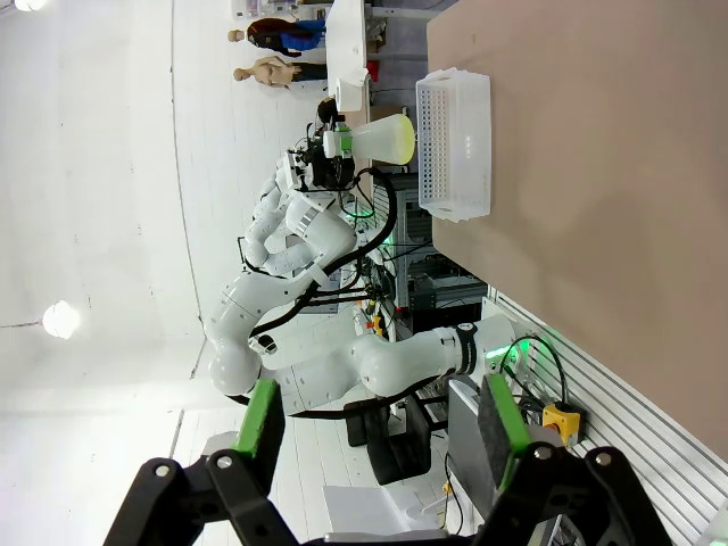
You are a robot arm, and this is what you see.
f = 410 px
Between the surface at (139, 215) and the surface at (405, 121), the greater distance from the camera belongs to the surface at (139, 215).
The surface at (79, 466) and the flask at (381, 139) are 4.43 m apart.
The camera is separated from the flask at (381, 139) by 0.77 m.
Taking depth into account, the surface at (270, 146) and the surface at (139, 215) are 1.85 m apart.
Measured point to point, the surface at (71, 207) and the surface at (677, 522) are 5.86 m apart.
